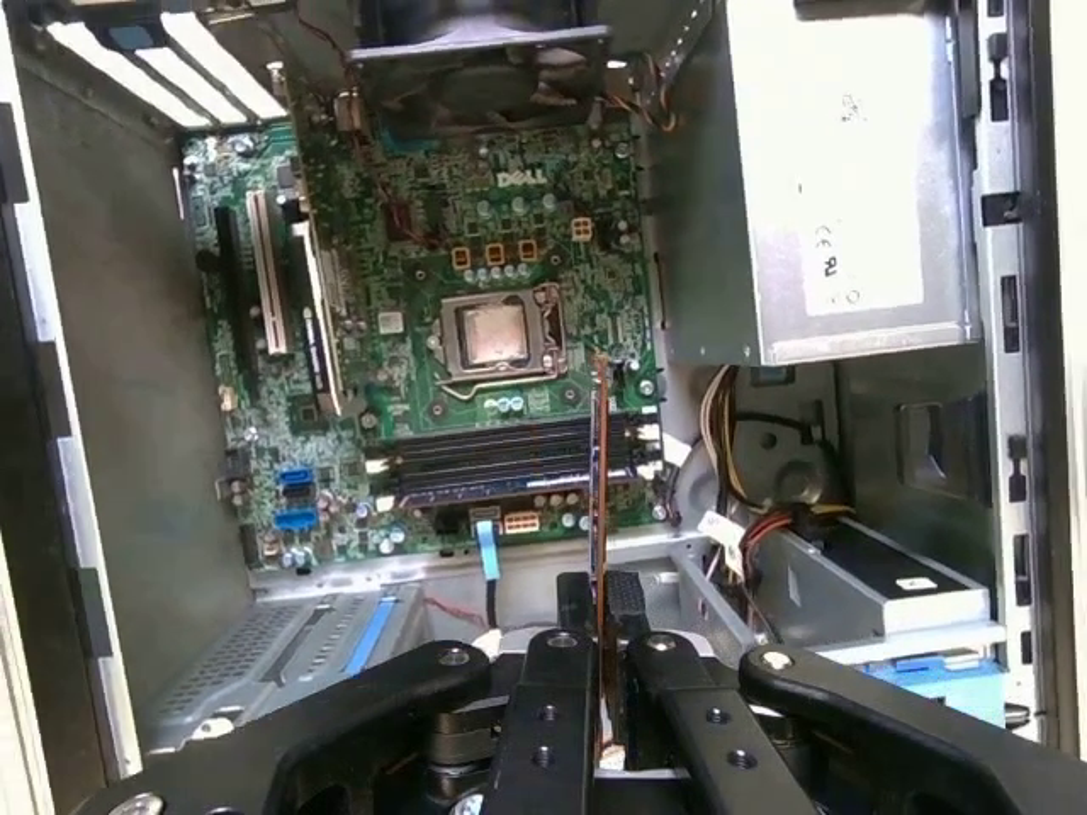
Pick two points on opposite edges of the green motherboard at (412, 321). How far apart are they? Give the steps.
Real size ≈ 24.3 cm
Edge pixels: (212, 345), (647, 295)
Apparent size = √((647 - 212)² + (345 - 295)²) = 438 px
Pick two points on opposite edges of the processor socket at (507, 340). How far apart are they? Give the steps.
Real size ≈ 7.3 cm
Edge pixels: (433, 351), (562, 333)
Apparent size = √((562 - 433)² + (351 - 333)²) = 130 px
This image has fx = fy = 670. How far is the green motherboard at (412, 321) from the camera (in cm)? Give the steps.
Distance = focal length · real size / apparent size = 670 · 24.3 / 438 = 37.2 cm
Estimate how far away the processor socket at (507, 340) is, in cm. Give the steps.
Distance = focal length · real size / apparent size = 670 · 7.3 / 130 = 37.6 cm
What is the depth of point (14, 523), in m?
0.218
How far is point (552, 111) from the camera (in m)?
0.302
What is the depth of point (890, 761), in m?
0.090
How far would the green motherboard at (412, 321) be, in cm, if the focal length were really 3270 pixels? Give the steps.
Distance = focal length · real size / apparent size = 3270 · 24.3 / 438 = 181.4 cm
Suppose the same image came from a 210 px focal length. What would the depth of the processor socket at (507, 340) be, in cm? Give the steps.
Distance = focal length · real size / apparent size = 210 · 7.3 / 130 = 11.8 cm
